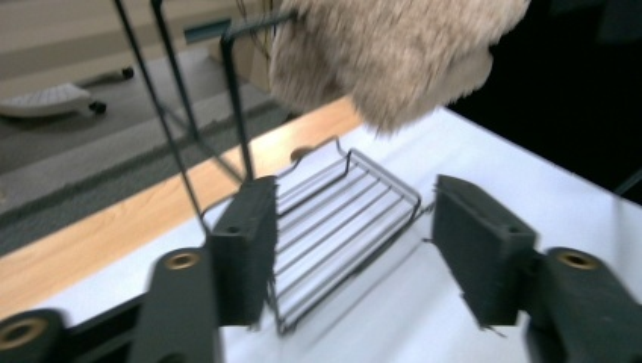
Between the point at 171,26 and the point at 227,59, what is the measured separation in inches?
52.22

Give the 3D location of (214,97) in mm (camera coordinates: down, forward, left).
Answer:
(-415, 1625, 524)

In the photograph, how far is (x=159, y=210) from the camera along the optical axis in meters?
0.398

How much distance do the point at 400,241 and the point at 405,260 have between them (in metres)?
0.025

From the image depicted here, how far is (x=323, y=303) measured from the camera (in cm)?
31.1

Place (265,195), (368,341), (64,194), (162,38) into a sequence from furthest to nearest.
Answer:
(64,194) → (368,341) → (162,38) → (265,195)

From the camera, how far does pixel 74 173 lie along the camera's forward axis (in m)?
1.213

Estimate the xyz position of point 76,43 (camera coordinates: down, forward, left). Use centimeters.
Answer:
(-44.0, 103.6, 77.6)

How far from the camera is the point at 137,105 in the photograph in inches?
60.64

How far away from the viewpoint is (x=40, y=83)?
103.1 cm

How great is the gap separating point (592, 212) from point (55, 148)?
1665 millimetres

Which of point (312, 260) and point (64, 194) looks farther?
point (64, 194)

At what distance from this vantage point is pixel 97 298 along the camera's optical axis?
11.82 inches

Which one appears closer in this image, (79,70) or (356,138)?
(356,138)

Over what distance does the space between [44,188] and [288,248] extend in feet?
4.068

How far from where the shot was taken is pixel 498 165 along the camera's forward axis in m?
0.473

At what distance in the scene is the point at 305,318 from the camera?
0.984 ft

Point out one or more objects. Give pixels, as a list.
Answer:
- towel [392, 52]
